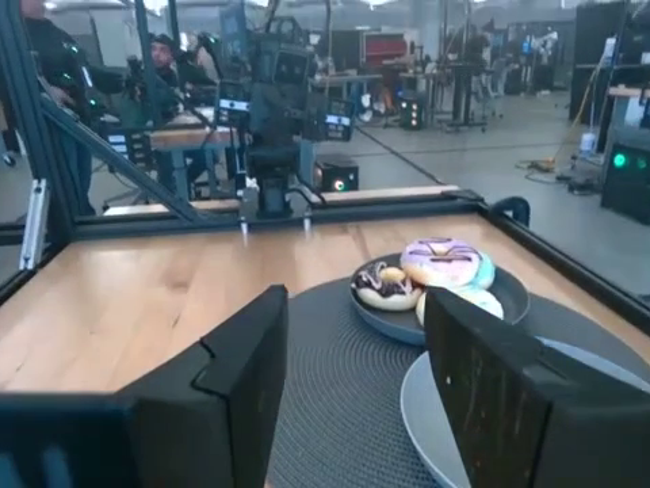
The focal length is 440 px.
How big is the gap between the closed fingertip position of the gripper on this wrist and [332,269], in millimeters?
496

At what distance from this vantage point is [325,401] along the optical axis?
0.364 m

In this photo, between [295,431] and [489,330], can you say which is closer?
[489,330]

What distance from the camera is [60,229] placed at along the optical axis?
0.721m

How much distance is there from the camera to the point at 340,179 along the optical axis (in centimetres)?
259.6

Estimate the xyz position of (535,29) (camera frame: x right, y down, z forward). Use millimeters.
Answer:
(1948, -1988, 4074)

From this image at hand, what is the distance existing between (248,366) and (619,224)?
358.1cm

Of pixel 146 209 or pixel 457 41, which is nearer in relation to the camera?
pixel 146 209

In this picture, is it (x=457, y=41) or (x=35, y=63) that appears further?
(x=457, y=41)

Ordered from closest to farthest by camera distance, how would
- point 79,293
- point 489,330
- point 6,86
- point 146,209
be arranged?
point 489,330
point 79,293
point 6,86
point 146,209

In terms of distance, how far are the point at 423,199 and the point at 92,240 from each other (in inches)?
23.36

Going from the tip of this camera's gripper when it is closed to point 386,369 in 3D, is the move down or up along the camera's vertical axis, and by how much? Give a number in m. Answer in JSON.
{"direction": "down", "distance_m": 0.095}

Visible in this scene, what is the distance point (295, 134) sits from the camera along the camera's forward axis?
0.575 meters

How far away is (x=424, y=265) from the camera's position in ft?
1.537

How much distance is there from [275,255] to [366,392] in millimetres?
321

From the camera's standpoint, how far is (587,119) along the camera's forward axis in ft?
12.804

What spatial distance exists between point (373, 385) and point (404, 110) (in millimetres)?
4144

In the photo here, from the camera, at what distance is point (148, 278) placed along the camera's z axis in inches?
23.56

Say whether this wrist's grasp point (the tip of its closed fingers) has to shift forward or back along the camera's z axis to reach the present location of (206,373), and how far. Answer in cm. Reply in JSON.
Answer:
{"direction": "back", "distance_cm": 4.5}

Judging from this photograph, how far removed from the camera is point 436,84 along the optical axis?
164.30 inches

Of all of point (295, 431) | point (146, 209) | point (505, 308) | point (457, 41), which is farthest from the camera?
point (457, 41)

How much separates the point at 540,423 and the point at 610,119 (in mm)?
4185

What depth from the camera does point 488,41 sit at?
407.7 cm

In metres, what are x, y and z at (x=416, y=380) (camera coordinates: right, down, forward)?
(0.074, 0.110, 0.357)

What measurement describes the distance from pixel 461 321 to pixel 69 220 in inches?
31.01

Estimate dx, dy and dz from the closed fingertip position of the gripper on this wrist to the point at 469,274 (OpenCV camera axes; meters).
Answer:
(0.142, 0.014, 0.353)

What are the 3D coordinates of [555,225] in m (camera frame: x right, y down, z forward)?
(1.592, -0.127, 3.053)
